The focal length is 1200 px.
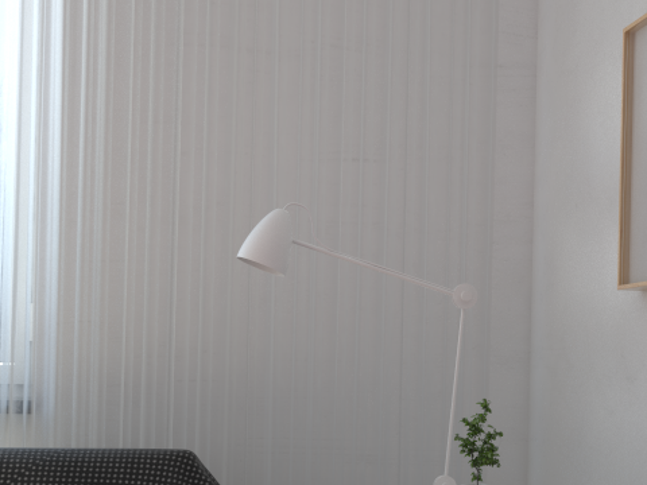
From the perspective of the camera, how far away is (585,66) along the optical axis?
108 inches

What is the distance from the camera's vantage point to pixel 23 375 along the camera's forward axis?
2741 mm

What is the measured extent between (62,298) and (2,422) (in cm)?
31

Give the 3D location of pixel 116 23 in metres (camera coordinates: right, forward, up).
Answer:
(-0.47, 2.85, 0.50)

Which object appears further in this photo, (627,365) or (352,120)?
(352,120)

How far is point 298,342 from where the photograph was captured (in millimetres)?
2860

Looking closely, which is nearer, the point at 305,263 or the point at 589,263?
the point at 589,263

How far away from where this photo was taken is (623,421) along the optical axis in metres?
2.40

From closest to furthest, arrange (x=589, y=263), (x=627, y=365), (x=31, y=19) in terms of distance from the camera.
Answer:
1. (x=627, y=365)
2. (x=589, y=263)
3. (x=31, y=19)

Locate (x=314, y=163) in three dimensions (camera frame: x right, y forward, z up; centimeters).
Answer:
(-2, 290, 19)

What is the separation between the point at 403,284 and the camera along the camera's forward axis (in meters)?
2.89

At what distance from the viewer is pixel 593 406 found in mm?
2564

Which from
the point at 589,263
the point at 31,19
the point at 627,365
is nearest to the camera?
the point at 627,365

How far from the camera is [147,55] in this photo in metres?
2.85

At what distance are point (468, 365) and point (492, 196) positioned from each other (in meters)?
0.43

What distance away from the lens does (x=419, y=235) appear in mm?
2912

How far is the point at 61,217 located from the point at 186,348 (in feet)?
1.35

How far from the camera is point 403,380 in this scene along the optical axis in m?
2.90

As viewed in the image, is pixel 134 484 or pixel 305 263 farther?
pixel 305 263

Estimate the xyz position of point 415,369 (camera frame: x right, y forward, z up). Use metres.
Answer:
(0.22, 2.88, -0.31)

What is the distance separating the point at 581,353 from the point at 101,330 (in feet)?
3.61

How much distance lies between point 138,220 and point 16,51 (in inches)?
18.3

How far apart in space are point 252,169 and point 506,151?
0.66 meters
